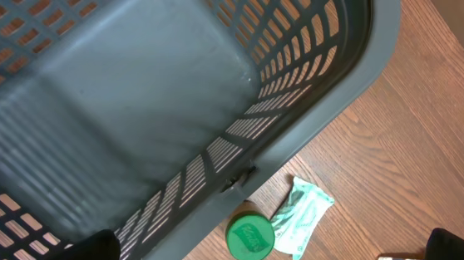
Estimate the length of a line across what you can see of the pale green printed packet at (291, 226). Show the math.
Real span ≈ 12.2 cm
Opposite edges: (277, 250), (316, 186)
Span in the image = sqrt((316 - 277)^2 + (250 - 186)^2) = 75 px
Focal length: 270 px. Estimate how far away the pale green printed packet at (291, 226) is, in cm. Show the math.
Depth = focal length * real span / span in the image = 270 * 12.2 / 75 = 43.9 cm
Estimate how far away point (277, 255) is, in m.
0.455
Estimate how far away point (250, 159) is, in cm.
16.8
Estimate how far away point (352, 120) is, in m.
0.473
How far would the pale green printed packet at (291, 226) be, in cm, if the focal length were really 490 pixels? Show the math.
Depth = focal length * real span / span in the image = 490 * 12.2 / 75 = 79.7 cm
